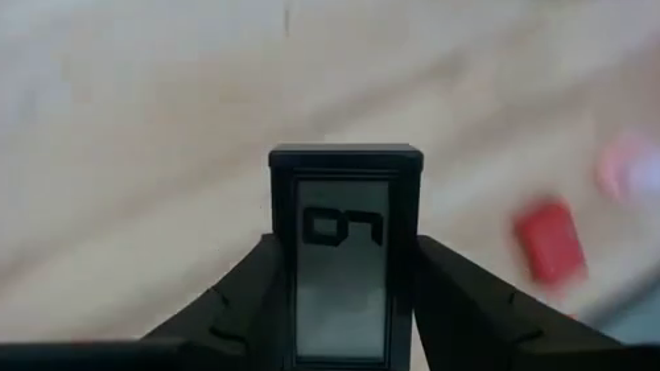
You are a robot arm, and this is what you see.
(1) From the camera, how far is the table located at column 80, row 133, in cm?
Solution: Close to 19.2 cm.
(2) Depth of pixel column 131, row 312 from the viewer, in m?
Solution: About 0.221 m.
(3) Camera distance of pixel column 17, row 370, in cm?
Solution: It's 3.5 cm away.
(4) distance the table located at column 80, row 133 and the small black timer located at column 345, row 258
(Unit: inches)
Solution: Just about 6.2 in.
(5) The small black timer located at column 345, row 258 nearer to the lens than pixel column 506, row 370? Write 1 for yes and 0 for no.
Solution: 0
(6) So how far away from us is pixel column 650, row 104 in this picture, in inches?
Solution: That's 12.1 in.
